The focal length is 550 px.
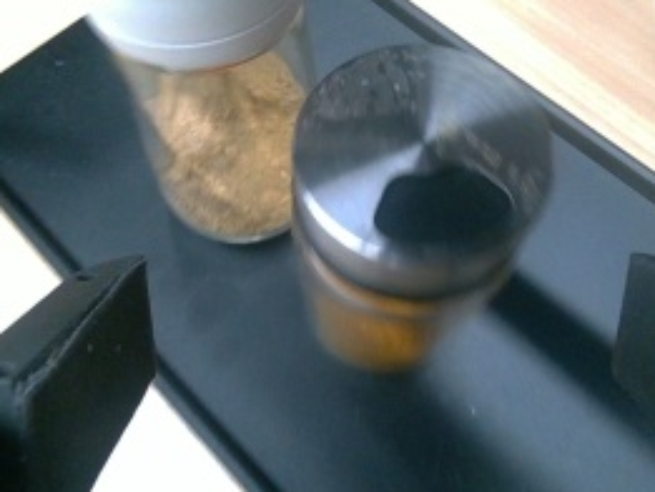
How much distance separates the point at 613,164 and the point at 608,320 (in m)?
0.07

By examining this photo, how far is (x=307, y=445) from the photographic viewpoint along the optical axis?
19.3 cm

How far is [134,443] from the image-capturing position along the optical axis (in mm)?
199

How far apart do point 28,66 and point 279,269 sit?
160mm

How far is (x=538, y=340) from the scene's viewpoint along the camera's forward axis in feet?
0.68

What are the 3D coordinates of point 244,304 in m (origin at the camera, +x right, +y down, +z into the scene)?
(-0.032, 0.023, 0.212)

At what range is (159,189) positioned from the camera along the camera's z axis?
229 mm

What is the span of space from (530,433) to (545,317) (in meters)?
0.04

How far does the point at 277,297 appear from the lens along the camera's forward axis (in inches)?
8.37

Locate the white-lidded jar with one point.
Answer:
(202, 16)

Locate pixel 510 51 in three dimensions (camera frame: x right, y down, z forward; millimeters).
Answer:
(92, -98, 273)

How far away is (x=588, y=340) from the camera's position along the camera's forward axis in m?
0.21

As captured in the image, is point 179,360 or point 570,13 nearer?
point 179,360

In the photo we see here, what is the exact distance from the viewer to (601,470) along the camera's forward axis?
190mm

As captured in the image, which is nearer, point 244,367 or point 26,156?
point 244,367

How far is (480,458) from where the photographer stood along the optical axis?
0.19 meters

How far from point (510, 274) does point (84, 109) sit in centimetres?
19.9

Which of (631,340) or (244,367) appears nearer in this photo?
(631,340)
